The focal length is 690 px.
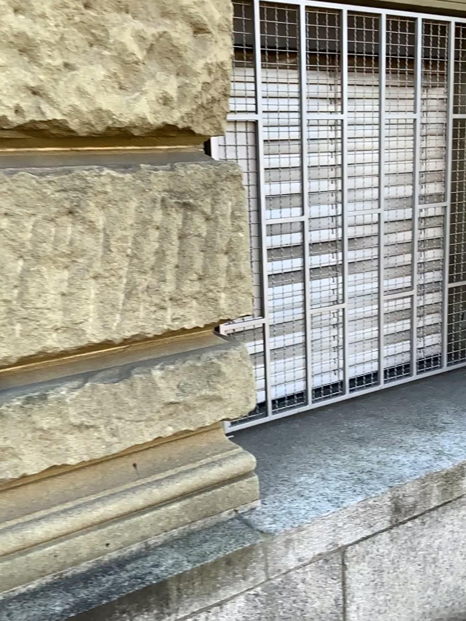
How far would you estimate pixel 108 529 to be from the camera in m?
1.78

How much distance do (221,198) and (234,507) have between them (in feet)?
2.84

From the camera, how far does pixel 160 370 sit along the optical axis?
5.76 ft

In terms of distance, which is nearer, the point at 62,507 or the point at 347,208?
the point at 62,507

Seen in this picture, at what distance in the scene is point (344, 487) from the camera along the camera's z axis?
2102mm

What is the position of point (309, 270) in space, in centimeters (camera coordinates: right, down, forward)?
(31, -16, 277)

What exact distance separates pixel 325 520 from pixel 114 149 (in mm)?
1174

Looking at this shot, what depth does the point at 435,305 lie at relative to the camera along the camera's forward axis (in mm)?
3131

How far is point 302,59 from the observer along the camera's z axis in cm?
243

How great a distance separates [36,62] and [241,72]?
955 mm

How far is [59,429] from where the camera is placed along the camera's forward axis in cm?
163

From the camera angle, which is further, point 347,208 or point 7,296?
point 347,208

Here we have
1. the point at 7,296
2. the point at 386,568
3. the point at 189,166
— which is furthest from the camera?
the point at 386,568

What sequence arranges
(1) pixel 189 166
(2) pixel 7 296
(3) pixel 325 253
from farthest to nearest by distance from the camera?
(3) pixel 325 253, (1) pixel 189 166, (2) pixel 7 296

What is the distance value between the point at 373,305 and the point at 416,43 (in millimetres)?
1101

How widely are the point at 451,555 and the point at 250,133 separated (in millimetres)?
1594

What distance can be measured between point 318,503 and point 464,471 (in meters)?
0.61

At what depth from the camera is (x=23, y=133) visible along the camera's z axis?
1583 millimetres

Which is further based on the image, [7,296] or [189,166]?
[189,166]

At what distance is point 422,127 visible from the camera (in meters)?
2.92

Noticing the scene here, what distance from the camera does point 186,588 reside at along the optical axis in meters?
1.77

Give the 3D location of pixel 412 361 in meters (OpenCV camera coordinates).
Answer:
(0.82, 0.23, 3.14)

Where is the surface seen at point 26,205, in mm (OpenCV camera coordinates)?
(-452, -231, 1516)
